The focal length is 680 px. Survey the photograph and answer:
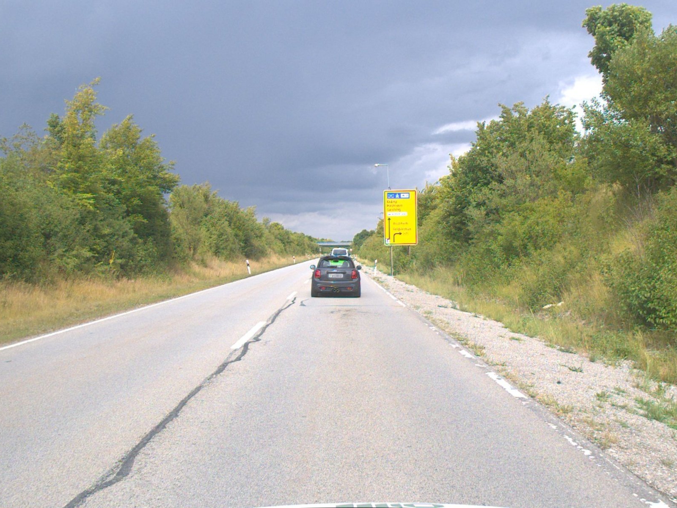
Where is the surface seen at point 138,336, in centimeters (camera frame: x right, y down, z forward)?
(-365, 143, 1259)

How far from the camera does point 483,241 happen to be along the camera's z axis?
3071 centimetres

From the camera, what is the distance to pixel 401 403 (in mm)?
6984

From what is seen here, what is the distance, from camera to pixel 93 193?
96.9ft

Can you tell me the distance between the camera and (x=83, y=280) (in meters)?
25.7

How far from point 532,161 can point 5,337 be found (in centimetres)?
2219

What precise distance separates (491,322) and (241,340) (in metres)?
7.33

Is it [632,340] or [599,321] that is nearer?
[632,340]

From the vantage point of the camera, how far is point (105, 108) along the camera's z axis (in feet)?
96.1

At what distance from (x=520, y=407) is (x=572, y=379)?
2388mm

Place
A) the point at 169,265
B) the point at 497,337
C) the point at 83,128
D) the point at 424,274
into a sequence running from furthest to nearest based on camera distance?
the point at 424,274, the point at 169,265, the point at 83,128, the point at 497,337

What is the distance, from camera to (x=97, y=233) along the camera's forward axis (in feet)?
94.7

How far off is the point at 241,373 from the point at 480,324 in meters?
8.42

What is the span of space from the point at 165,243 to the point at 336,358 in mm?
30274

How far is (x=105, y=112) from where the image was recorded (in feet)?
94.6

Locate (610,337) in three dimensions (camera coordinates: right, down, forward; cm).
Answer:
(500, 147, 1246)

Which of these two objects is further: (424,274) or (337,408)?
(424,274)

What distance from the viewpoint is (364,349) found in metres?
10.8

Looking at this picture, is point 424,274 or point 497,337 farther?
point 424,274

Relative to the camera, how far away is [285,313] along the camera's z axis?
57.0 feet

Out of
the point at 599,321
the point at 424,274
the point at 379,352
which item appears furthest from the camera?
the point at 424,274

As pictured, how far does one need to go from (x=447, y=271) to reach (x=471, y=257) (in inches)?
313

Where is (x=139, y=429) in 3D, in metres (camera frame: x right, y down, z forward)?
(-1.71, 1.44, 5.95)
